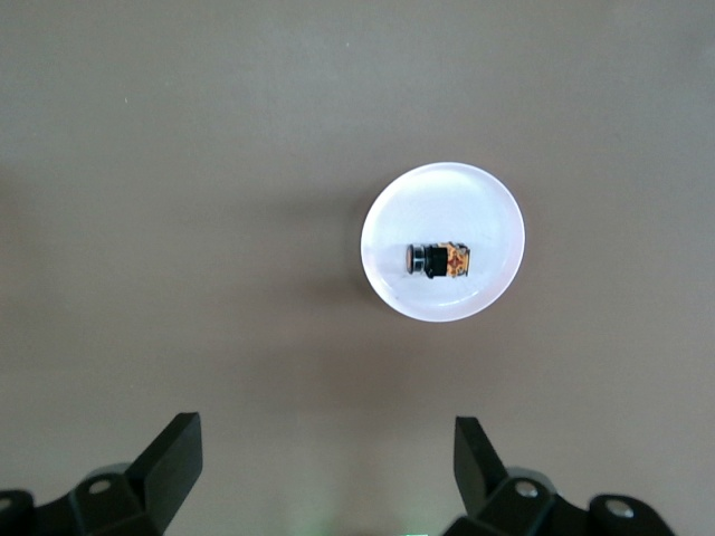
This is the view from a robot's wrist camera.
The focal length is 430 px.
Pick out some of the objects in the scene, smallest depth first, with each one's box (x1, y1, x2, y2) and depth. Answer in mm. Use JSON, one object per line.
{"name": "small black bottle", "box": [407, 242, 470, 279], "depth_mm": 481}
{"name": "white plate", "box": [361, 163, 525, 322], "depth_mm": 488}

